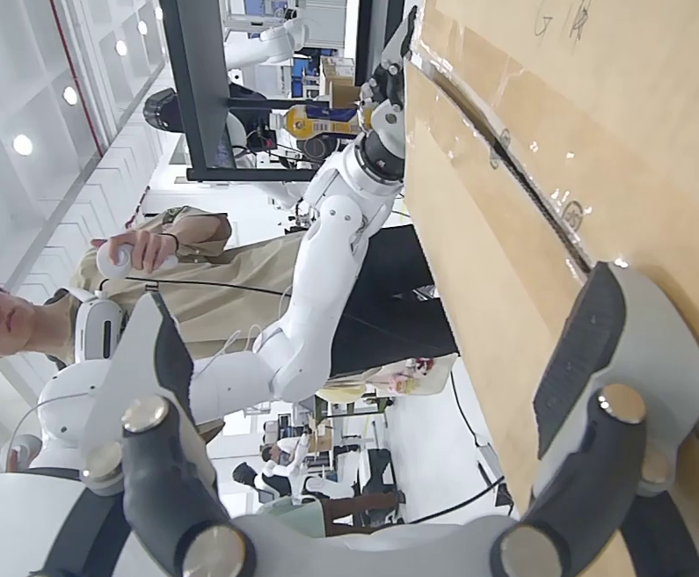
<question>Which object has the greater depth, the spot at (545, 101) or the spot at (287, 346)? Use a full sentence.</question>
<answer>Between the spot at (545, 101) and the spot at (287, 346), the object deeper in the scene is the spot at (287, 346).</answer>
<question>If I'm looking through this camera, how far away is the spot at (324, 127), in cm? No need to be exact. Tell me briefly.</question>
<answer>The depth of the spot at (324, 127) is 74 cm.</answer>
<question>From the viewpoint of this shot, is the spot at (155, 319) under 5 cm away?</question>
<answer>No.</answer>
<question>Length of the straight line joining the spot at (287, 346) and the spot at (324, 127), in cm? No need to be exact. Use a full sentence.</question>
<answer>Taking depth into account, the spot at (287, 346) and the spot at (324, 127) are 40 cm apart.</answer>
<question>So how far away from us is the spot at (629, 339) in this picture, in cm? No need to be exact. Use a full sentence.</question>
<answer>The camera sees the spot at (629, 339) at a depth of 8 cm.</answer>
